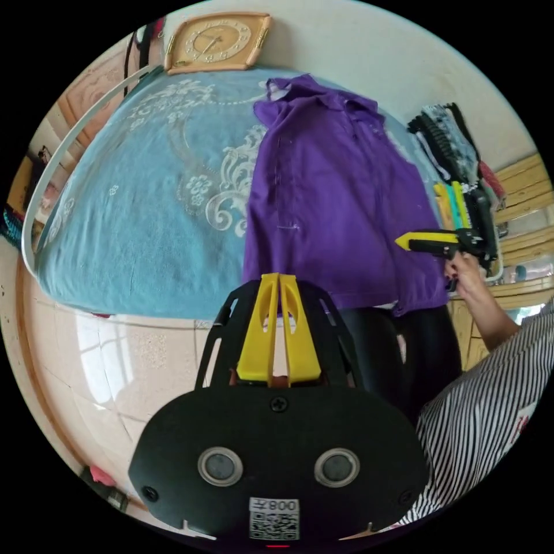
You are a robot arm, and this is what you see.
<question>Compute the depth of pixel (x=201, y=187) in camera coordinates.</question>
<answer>roughly 9.6 in</answer>
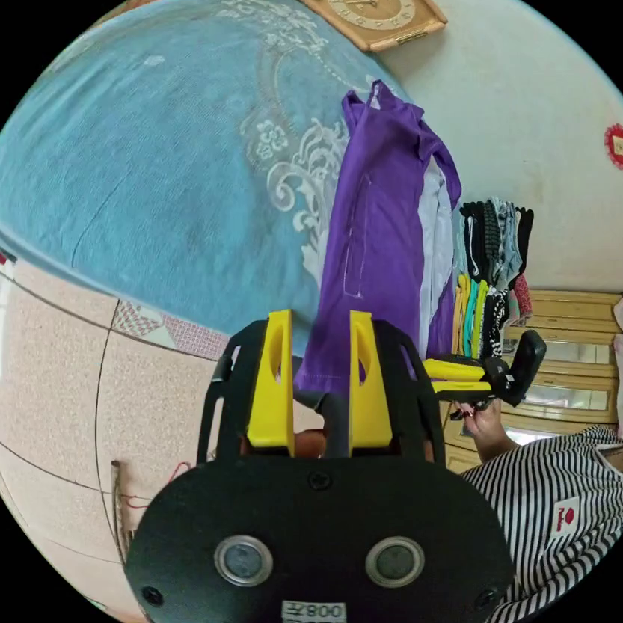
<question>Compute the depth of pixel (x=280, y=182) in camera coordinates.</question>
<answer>roughly 8.7 in</answer>
